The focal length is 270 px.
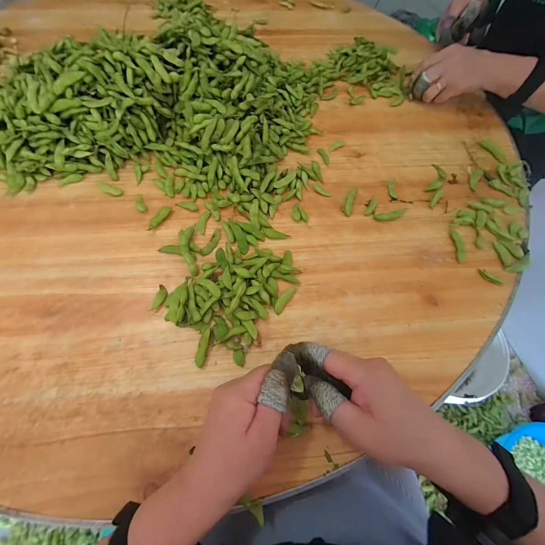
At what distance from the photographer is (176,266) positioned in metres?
0.367

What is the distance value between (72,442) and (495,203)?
64.5cm

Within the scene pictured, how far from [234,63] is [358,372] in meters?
0.475

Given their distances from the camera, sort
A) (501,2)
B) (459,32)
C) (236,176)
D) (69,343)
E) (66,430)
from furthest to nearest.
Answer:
(501,2) → (459,32) → (236,176) → (69,343) → (66,430)

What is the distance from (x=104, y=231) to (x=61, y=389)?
20.6 cm

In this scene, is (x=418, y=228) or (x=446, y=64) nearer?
(x=418, y=228)

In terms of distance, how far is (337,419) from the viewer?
21.5cm

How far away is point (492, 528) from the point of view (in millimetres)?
185

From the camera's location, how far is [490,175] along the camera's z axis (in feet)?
1.486

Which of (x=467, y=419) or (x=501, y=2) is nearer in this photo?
(x=501, y=2)

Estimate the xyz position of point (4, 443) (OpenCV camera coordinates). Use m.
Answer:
(-0.272, 0.173, 0.271)

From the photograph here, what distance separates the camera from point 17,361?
0.305 meters

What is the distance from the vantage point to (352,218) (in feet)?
1.328

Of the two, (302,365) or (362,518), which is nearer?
(302,365)

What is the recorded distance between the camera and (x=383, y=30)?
0.638 metres

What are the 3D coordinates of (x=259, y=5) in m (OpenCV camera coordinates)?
(-0.033, -0.663, 0.662)

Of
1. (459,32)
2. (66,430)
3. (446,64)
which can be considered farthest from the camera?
(459,32)

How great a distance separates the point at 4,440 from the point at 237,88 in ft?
1.719

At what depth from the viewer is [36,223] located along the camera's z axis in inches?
14.91

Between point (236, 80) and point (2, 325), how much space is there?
46.5cm

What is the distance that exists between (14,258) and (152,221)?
0.605ft

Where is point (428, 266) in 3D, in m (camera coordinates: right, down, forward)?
(0.219, -0.008, 0.376)

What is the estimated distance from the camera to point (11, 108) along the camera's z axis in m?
0.387
